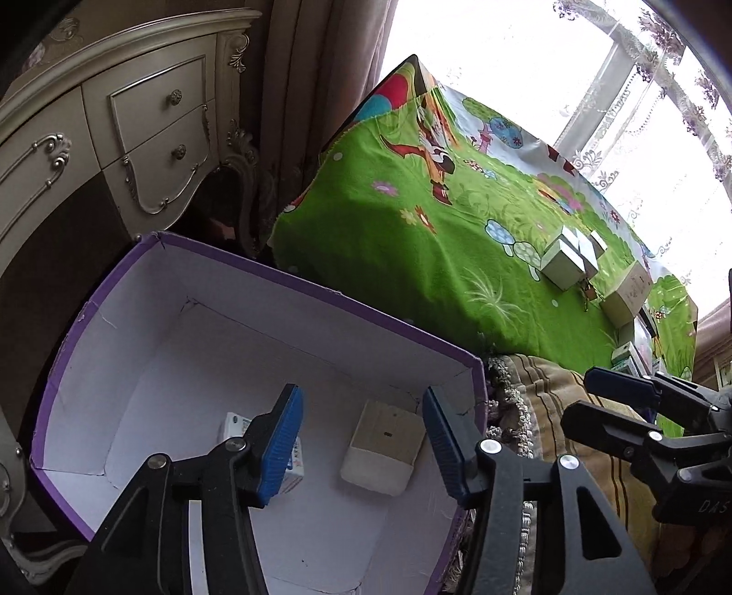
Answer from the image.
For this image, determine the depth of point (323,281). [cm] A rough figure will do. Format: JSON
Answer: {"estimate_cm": 25}
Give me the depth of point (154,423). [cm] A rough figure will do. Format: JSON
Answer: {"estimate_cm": 21}
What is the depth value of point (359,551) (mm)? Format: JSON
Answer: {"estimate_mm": 202}
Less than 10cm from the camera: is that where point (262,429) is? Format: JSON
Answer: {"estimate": true}
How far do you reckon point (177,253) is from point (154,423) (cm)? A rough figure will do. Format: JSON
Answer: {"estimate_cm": 17}
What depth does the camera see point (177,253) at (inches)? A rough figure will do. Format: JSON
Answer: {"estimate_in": 8}
